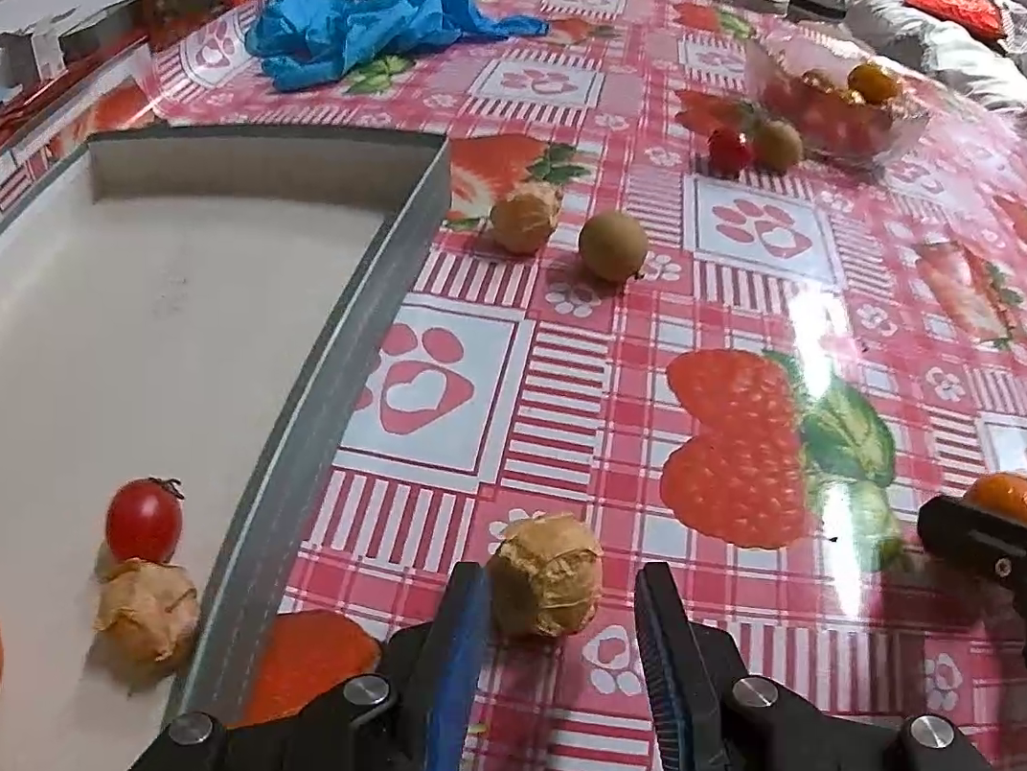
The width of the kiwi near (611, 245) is 2.5 centimeters.
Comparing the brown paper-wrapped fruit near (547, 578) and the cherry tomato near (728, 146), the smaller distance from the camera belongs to the brown paper-wrapped fruit.
